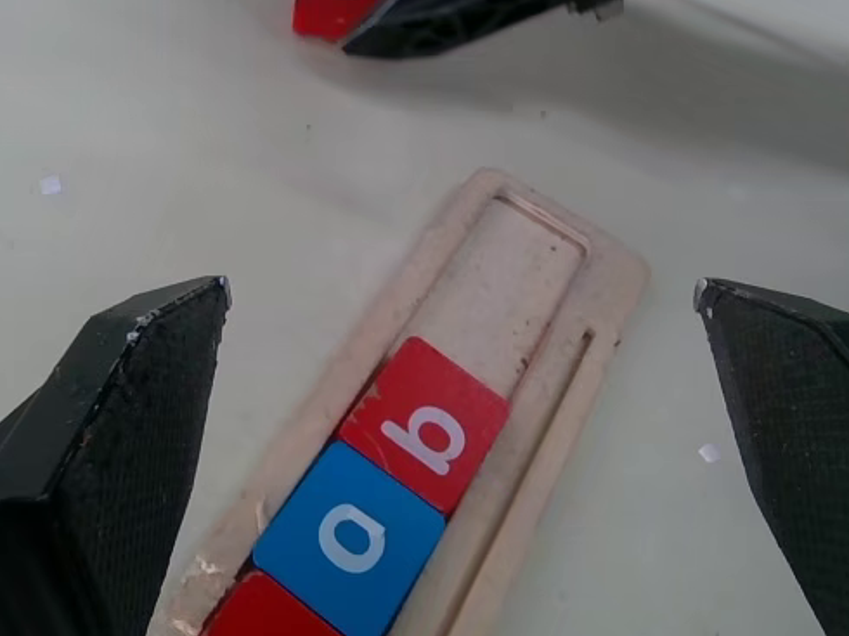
Input: Which one's nearer, the red block located at 427,423 or the wooden tray? Reply in plain English.
Output: In the comparison between the red block located at 427,423 and the wooden tray, the closer to the camera is the red block.
Input: Give me the width of the red block located at 427,423, please. Report lengths in cm. Reply in plain English.
Output: Width-wise, the red block located at 427,423 comes in at 3.0 centimetres.
Input: I'm curious how wide the blue block located at 354,536 is. Report lengths in cm. Reply in plain English.
Output: The estimated width of the blue block located at 354,536 is 3.1 centimetres.
Input: What distance separates the blue block located at 354,536 from the camera? Report lengths in cm. Reply in plain English.
Output: The camera sees the blue block located at 354,536 at a depth of 14.3 centimetres.
